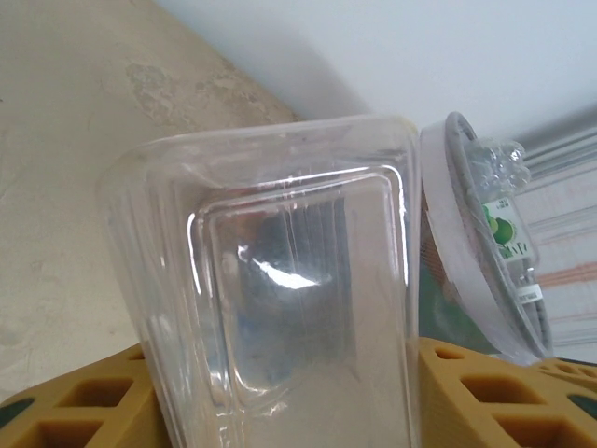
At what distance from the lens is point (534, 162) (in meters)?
0.775

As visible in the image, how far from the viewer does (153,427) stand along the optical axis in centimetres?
6.7

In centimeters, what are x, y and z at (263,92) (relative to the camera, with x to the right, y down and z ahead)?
(-5.5, -22.9, 64.6)

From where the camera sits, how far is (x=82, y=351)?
29.0 centimetres

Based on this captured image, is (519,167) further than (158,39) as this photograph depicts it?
No

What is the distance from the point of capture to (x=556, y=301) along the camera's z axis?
683mm

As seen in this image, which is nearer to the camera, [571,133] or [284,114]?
[284,114]

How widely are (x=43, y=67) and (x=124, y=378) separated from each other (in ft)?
1.255

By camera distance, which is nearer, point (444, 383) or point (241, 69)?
point (444, 383)

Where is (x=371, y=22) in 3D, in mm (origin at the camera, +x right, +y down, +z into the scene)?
(121, -311, 566)

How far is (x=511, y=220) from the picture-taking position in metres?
0.429

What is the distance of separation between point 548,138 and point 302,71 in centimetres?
56.2

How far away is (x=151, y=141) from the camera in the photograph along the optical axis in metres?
0.415

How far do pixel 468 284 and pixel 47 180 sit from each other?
36.4 cm

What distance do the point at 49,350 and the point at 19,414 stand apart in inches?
10.28

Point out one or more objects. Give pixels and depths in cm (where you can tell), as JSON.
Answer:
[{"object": "bin", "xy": [466, 271], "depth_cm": 28.7}, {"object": "clear bottle", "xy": [280, 280]}]

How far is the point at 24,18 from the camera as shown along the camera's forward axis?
34.4 cm

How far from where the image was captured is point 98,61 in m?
0.394
